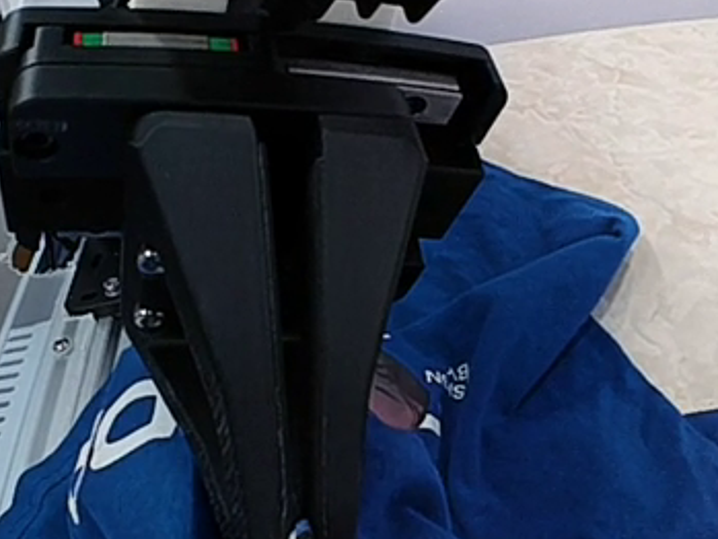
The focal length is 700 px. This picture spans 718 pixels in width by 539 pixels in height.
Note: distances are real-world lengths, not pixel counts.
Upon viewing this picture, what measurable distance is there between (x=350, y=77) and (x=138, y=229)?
1.87 inches

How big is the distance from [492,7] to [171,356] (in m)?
0.57

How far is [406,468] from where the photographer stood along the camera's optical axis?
0.488 ft

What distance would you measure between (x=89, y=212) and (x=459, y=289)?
0.24 m

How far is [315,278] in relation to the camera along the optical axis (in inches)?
4.25

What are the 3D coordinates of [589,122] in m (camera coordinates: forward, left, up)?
(0.466, -0.161, 0.102)

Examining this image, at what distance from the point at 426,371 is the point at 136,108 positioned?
0.21 meters

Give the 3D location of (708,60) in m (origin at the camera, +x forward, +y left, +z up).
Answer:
(0.516, -0.291, 0.173)

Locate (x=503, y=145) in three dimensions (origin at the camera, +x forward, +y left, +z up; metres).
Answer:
(0.459, -0.097, 0.083)

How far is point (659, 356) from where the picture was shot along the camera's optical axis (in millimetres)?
302

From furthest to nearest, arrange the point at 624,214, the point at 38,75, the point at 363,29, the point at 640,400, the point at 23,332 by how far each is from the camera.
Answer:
the point at 23,332
the point at 624,214
the point at 640,400
the point at 363,29
the point at 38,75

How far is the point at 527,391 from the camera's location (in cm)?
28.7

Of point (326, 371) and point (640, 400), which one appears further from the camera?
point (640, 400)

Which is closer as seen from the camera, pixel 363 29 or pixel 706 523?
pixel 363 29

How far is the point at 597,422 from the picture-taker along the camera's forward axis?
273 mm

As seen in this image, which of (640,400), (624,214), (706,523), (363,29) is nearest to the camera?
(363,29)

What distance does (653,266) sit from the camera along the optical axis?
1.142ft

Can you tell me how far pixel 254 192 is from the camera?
4.18 inches

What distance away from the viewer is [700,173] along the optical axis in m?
0.40

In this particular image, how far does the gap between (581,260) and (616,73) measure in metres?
0.27

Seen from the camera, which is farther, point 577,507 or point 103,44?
point 577,507

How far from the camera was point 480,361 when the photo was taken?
0.956ft

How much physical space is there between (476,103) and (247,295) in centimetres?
6.9
